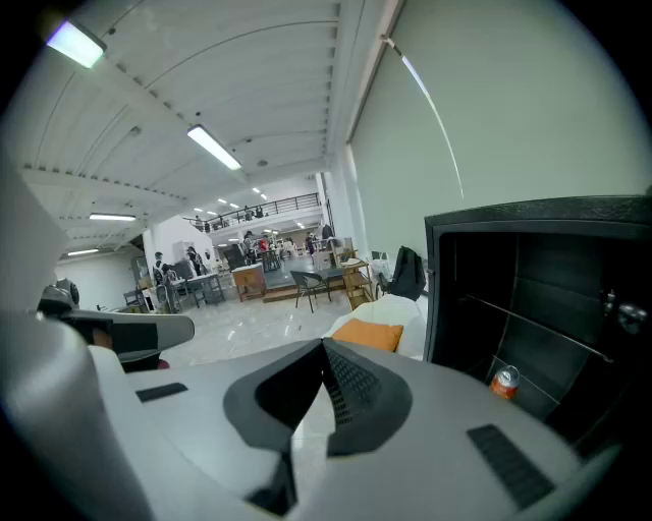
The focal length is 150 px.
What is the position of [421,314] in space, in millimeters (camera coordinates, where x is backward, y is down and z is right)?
(-844, 306, 591)

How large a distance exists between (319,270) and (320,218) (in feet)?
5.57

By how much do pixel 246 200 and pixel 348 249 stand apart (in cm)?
344.8

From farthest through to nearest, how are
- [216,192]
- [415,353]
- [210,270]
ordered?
[210,270] → [216,192] → [415,353]

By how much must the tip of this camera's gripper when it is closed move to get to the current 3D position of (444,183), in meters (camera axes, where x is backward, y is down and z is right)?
(-0.637, -0.559, 0.738)

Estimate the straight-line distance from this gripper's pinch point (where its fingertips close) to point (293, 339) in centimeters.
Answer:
174.0

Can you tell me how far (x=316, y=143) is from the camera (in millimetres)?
2445

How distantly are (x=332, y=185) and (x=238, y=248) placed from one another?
2.83 meters

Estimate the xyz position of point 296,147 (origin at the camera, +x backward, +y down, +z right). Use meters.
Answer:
(-2.410, -2.196, -0.534)

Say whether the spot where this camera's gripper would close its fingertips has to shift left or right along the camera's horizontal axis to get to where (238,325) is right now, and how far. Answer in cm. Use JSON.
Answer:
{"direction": "left", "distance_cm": 133.2}

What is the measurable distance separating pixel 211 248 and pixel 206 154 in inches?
123.64

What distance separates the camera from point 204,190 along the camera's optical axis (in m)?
2.90

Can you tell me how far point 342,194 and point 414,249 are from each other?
173.3 centimetres

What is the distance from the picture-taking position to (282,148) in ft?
7.66

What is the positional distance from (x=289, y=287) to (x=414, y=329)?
2783mm

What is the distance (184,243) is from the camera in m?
3.37

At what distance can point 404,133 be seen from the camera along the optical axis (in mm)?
907

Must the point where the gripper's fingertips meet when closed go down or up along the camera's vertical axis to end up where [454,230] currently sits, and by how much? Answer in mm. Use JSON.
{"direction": "up", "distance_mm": 109}

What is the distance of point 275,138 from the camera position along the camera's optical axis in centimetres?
203.1

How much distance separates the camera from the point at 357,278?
2028 millimetres

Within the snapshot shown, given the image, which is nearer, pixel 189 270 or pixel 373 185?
pixel 373 185

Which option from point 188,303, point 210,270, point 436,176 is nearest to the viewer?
point 436,176

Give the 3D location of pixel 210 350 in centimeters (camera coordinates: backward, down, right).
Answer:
(-151.6, 106.4, -144.4)

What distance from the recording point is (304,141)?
2.31 meters

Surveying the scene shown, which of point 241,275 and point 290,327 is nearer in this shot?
point 290,327

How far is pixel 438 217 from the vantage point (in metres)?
0.23

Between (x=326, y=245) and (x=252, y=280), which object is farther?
(x=326, y=245)
